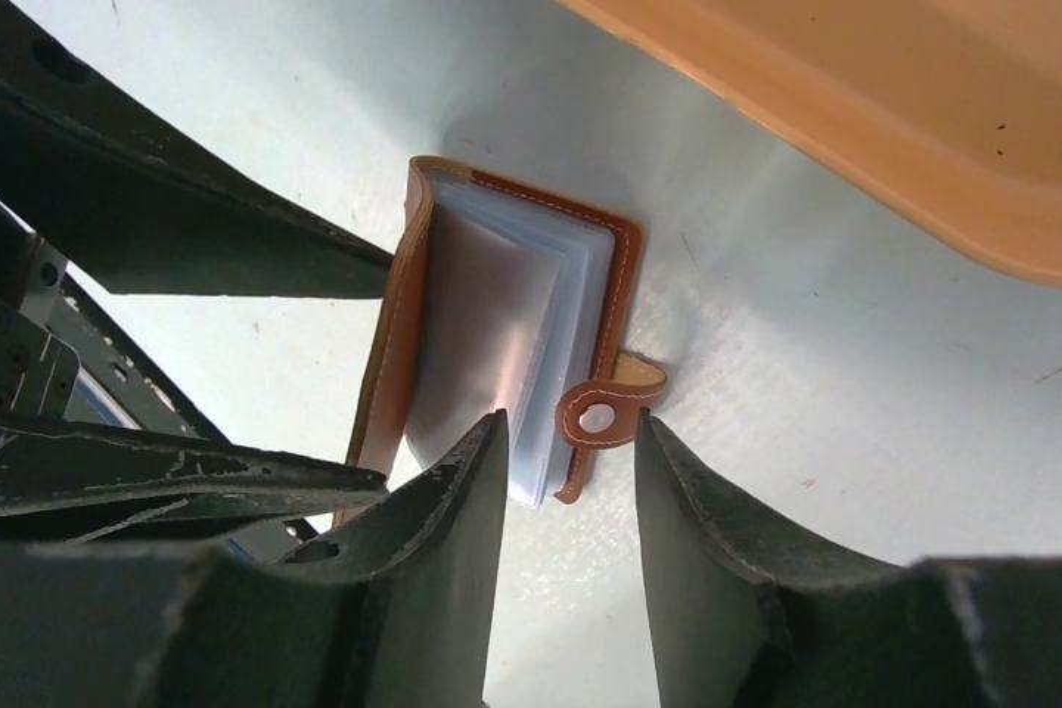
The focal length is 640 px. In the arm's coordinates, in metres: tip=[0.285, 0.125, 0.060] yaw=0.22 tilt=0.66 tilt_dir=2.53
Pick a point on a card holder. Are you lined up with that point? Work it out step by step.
Card holder: at (512, 276)
Going straight down, the gripper lands at: (649, 348)
Error right in the image: about -0.031 m
Error up in the image: about 0.024 m
Image right, in the arm's axes = (cos(yaw), sin(yaw)) = (cos(0.22), sin(0.22)) = (0.976, 0.218)
Image up, in the arm's axes = (-sin(yaw), cos(yaw)) = (-0.218, 0.976)
Move = error right * image right + error up * image up = -0.031 * (0.976, 0.218) + 0.024 * (-0.218, 0.976) = (-0.035, 0.017) m
New position = tip + move = (0.285, 0.125) + (-0.035, 0.017) = (0.250, 0.142) m
Distance to move = sqrt((-0.035)^2 + 0.017^2) = 0.039 m
Lined up (within 0.02 m)? 0.039 >= 0.02, so no
